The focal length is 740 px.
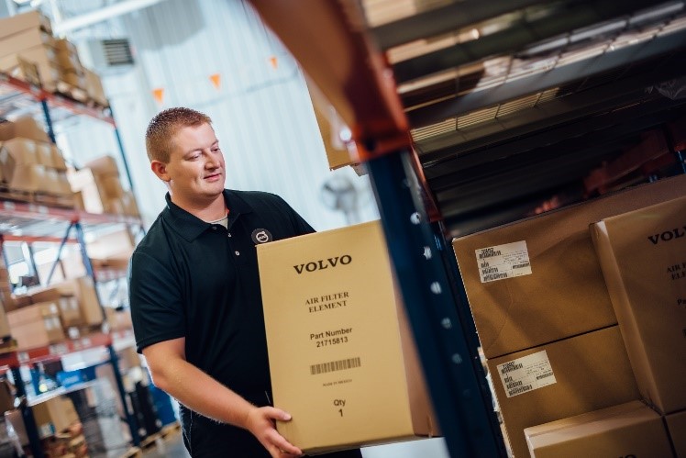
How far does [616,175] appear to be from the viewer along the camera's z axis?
4258 mm

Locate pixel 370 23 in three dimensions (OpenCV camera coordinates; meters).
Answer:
(0.03, -0.25, 0.92)

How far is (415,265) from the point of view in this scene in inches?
45.1

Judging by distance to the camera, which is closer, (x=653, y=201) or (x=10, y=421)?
(x=653, y=201)

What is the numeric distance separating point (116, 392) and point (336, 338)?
18.1 feet

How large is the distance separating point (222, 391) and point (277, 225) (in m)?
0.59

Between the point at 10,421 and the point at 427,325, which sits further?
the point at 10,421

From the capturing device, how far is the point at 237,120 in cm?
934

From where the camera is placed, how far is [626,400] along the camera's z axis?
1.86m

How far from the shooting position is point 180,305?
2.02 metres

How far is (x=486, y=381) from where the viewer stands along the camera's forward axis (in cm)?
237

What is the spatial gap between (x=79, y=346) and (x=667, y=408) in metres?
4.99

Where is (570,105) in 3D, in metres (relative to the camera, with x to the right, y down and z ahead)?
(0.61, -0.33, 1.97)

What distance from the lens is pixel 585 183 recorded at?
205 inches

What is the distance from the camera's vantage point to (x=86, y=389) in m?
5.62

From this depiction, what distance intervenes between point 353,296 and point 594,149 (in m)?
2.27

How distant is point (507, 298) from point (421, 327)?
2.64 ft

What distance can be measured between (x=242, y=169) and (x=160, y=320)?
7375 millimetres

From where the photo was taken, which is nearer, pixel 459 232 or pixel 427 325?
pixel 427 325

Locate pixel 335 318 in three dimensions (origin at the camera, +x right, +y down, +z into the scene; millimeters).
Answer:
(-17, 190, 1584)

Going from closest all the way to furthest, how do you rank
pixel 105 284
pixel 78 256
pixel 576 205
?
pixel 576 205 < pixel 78 256 < pixel 105 284

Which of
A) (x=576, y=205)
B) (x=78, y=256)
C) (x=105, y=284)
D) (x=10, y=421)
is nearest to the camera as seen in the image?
(x=576, y=205)

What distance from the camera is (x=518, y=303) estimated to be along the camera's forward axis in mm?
1889
